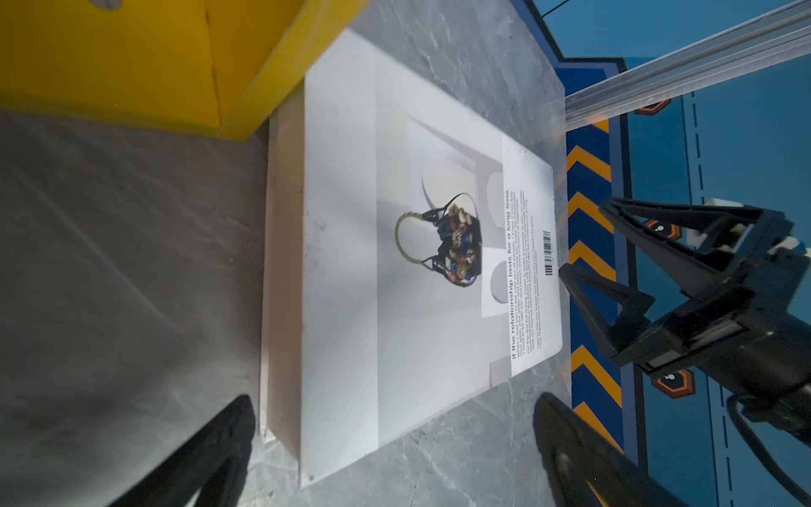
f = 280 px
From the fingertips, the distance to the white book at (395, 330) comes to 0.038 meters.
